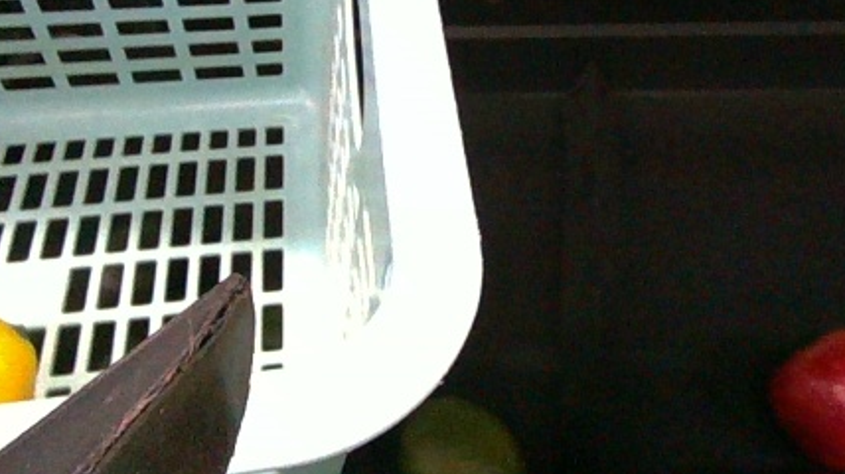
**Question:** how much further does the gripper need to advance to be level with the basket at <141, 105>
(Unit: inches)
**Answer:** 11.0 in.

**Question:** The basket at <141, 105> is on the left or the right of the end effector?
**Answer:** Left.

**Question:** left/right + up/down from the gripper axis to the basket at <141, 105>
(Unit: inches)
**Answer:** 7.9 in left; 4.7 in down.

